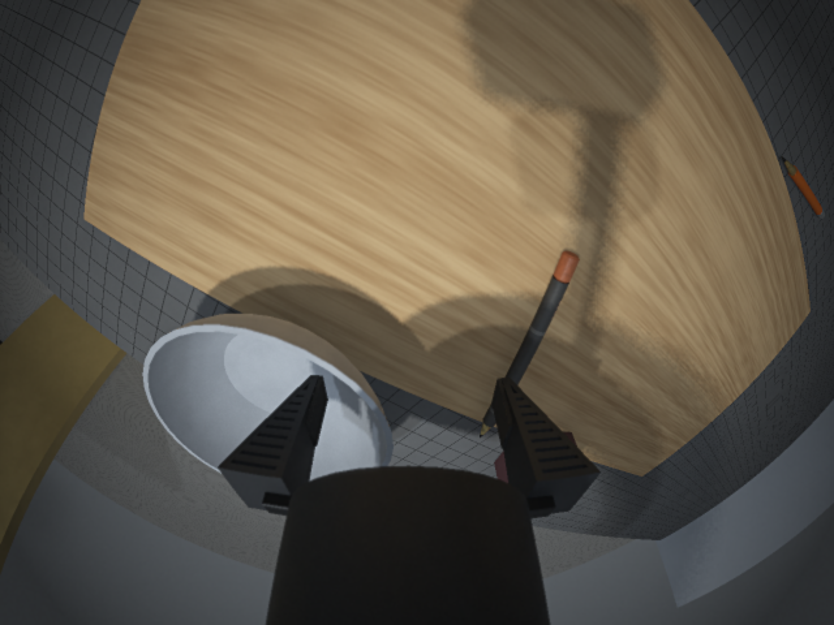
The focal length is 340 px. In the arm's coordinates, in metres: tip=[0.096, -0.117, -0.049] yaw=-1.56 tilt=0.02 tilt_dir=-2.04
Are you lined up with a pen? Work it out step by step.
Pen: pixel (538, 324)
Going straight down, the gripper lands at: (409, 363)
Gap right in the picture ≈ 0.061 m
Gap up in the picture ≈ 0.030 m
Picture right, in the arm's axes = (cos(yaw), sin(yaw)) = (cos(-1.56), sin(-1.56)) = (0.011, -1.000)
Picture up, in the arm's axes = (-sin(yaw), cos(yaw)) = (1.000, 0.011)
Move = gap right × picture right + gap up × picture up = 0.061 × (0.011, -1.000) + 0.030 × (1.000, 0.011) = (0.031, -0.061) m
Goal = tip + move = (0.096, -0.117) + (0.031, -0.061) = (0.127, -0.178) m
Length of the move = √(0.031² + (-0.061)²) = 0.068 m
Lined up (within 0.02 m)? 0.068 ≥ 0.02, so no
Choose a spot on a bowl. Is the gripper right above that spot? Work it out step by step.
Bowl: pixel (252, 382)
Going straight down, the gripper lands at: (409, 363)
Gap right in the picture ≈ -0.092 m
Gap up in the picture ≈ -0.015 m
Picture right, in the arm's axes = (cos(yaw), sin(yaw)) = (cos(-1.56), sin(-1.56)) = (0.011, -1.000)
Picture up, in the arm's axes = (-sin(yaw), cos(yaw)) = (1.000, 0.011)
Move = gap right × picture right + gap up × picture up = -0.092 × (0.011, -1.000) + (-0.015) × (1.000, 0.011) = (-0.016, 0.092) m
Goal = tip + move = (0.096, -0.117) + (-0.016, 0.092) = (0.080, -0.025) m
Length of the move = √((-0.016)² + 0.092²) = 0.093 m
Lined up (within 0.02 m)? 0.093 ≥ 0.02, so no
